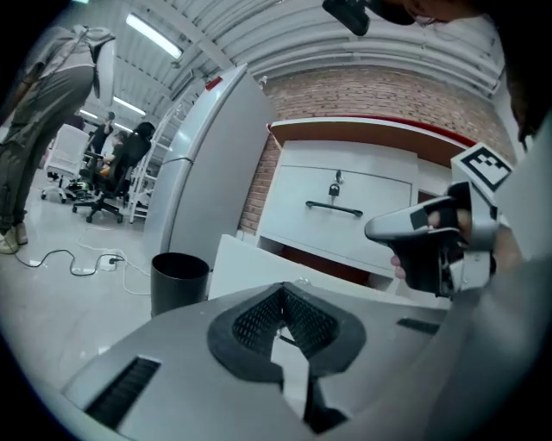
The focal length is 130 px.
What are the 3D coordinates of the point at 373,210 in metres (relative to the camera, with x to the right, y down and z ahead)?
(0.184, -0.018, 0.216)

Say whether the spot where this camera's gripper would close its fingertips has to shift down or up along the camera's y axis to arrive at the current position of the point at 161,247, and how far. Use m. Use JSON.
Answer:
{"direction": "down", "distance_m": 0.093}

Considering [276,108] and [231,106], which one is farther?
[276,108]

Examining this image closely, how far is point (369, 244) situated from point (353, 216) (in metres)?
0.061

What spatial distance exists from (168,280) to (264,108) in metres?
1.268

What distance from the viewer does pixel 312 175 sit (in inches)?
11.06

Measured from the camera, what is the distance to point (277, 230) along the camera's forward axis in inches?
11.70

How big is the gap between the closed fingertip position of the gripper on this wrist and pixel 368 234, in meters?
0.116

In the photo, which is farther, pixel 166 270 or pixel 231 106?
pixel 231 106

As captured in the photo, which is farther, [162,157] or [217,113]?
[162,157]

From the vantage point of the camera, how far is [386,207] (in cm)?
20.5

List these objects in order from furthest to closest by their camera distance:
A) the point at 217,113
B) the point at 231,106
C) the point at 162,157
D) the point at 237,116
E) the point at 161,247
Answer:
1. the point at 162,157
2. the point at 237,116
3. the point at 231,106
4. the point at 217,113
5. the point at 161,247

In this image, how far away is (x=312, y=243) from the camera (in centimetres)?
25.8

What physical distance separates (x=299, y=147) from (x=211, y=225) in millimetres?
728

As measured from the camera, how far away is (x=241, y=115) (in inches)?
29.04

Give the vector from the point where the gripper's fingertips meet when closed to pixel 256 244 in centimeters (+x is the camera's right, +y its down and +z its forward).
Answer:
(-5.9, 0.7, 20.4)

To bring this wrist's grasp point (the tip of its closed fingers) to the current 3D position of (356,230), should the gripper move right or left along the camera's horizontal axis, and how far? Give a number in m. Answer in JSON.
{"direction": "right", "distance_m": 0.143}

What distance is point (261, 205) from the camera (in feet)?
3.371

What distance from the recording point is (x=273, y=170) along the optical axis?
102.7cm

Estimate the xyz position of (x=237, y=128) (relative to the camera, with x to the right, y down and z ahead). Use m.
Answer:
(-0.267, -0.612, 0.750)

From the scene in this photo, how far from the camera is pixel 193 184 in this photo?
625 mm

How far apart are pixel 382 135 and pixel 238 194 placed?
896mm

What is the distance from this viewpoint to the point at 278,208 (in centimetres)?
30.5

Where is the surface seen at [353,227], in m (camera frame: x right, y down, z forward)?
(0.145, 0.015, 0.229)

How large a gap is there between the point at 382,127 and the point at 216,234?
965 millimetres

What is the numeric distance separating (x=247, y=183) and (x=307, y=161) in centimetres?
77.2

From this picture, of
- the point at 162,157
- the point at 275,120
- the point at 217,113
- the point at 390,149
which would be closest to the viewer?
the point at 390,149
